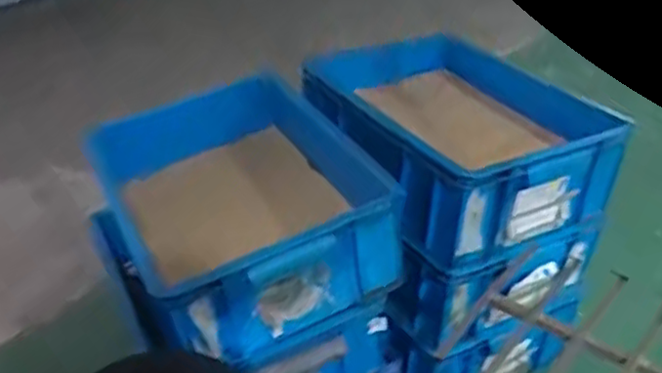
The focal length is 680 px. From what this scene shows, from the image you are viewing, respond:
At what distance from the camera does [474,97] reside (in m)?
1.01

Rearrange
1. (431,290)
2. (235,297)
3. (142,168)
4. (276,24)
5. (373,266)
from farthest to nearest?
(276,24) > (142,168) > (431,290) > (373,266) > (235,297)

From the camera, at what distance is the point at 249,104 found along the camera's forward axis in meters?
1.10

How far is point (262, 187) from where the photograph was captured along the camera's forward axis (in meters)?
1.11

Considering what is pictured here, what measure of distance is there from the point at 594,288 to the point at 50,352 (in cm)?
152.1

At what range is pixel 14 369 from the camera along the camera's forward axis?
1.21 meters

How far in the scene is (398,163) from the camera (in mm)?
861

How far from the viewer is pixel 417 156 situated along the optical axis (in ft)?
2.70

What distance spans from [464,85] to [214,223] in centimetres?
45.0

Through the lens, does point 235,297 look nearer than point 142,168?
Yes

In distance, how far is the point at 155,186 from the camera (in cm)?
97.9

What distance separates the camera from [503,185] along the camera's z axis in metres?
0.80

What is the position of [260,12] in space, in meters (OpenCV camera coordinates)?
(-0.147, -0.362, 1.405)

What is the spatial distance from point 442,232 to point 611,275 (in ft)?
4.51

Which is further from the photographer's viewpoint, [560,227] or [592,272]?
[592,272]

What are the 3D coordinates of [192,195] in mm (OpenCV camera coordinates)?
(-210, 14, 1028)

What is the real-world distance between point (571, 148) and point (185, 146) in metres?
0.57

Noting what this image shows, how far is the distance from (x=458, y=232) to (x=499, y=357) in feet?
1.00

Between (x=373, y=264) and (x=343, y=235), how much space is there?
0.259ft

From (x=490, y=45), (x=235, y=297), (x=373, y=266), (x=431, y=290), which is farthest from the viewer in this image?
(x=490, y=45)

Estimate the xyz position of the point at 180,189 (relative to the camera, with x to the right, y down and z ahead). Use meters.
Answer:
(-0.225, 0.005, 1.009)

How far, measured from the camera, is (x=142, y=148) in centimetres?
100.8

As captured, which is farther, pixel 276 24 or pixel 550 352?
pixel 276 24
